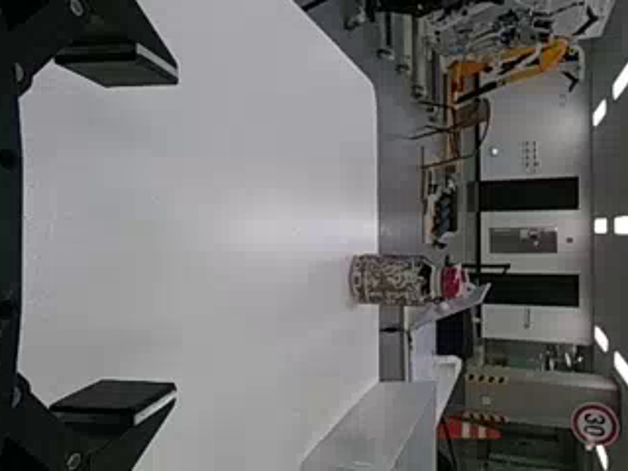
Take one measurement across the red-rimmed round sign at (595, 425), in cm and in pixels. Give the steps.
Physical size ≈ 43.3 cm
Endpoints: (595, 403), (595, 444)
Size in pixels = 444 - 403 = 41 px
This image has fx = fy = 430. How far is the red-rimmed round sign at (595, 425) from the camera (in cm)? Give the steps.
Distance from the camera = focal length × physical size / size in pixels = 430 × 43.3 / 41 = 454.1 cm
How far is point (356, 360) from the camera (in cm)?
56.6
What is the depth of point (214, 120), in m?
0.300
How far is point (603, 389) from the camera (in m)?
6.132
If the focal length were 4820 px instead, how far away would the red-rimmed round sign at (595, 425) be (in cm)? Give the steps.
Distance from the camera = focal length × physical size / size in pixels = 4820 × 43.3 / 41 = 5090.4 cm
